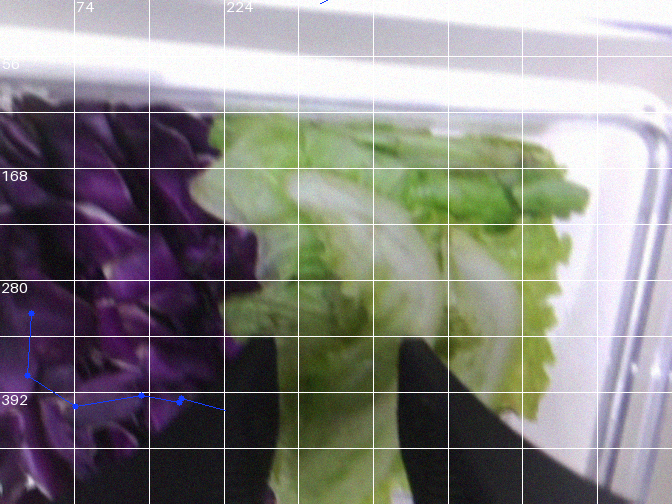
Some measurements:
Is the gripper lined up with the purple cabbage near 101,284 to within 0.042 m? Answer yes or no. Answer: no
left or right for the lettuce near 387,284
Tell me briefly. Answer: Right, I think.
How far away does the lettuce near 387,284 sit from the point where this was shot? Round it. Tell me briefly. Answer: Somewhere near 0.12 m.
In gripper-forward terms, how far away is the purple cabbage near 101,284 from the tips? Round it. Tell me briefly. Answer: 0.03 m ahead.
